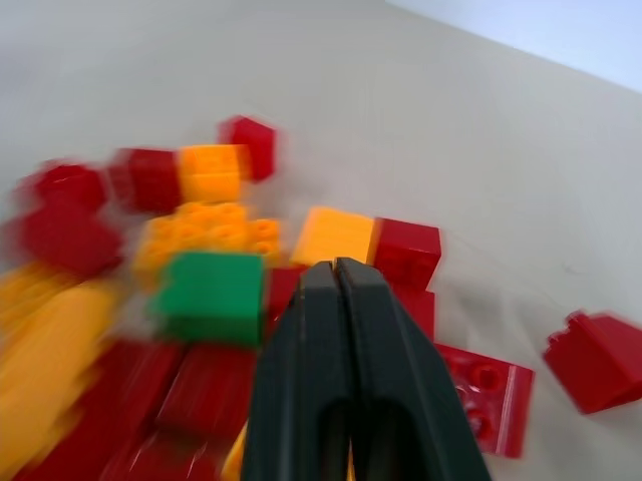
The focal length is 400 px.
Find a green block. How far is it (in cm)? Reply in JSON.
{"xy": [211, 300], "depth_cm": 14.6}
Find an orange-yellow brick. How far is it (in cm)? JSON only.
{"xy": [333, 234], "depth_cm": 18.3}
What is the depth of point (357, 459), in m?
0.06
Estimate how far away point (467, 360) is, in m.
0.15
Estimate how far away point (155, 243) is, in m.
0.18
